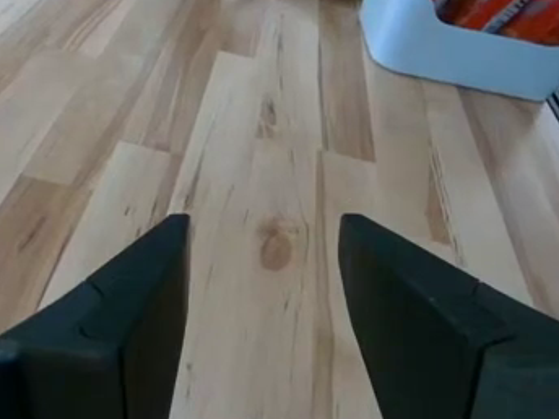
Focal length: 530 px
Operator: Does hugging the right side of the frame give more or less clearance from the white bin @ [433, 49] than hugging the left side?
Robot: less
Operator: Panning which way, left or right, would be sensible if you want the white bin @ [433, 49] centred in the shot?
Robot: right
